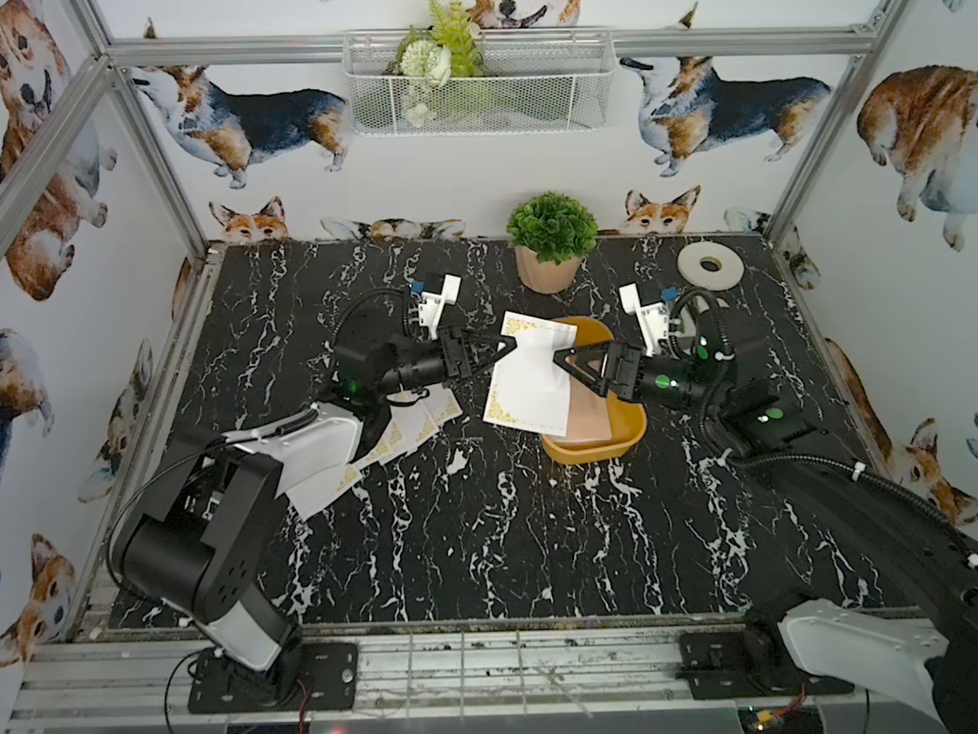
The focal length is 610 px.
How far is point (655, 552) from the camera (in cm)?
85.0
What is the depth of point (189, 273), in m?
1.250
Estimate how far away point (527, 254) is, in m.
1.070
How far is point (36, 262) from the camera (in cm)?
78.7
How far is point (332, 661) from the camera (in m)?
0.759
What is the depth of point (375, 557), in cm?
84.7
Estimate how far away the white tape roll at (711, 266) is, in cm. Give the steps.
Edges: (677, 266), (745, 266)
True size ≈ 13.0 cm
Size in the image = 745 − 677 = 68 px
Depth = focal length × true size ÷ size in the image = 610 × 13.0 ÷ 68 = 116.6 cm
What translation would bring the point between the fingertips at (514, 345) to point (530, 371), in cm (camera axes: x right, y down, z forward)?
2.1, 3.3, -0.4
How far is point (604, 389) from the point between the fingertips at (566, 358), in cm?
9.7
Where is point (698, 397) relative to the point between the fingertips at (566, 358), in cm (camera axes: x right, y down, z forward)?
12.8, 3.2, -10.2
